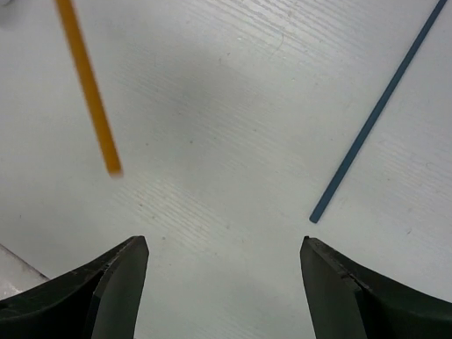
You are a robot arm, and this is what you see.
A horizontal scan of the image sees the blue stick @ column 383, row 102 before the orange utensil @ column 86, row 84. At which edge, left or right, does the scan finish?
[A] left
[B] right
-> [A]
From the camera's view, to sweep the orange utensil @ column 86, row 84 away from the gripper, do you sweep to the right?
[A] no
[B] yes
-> [A]
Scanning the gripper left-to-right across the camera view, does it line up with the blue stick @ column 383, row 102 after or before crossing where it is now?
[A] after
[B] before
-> [A]
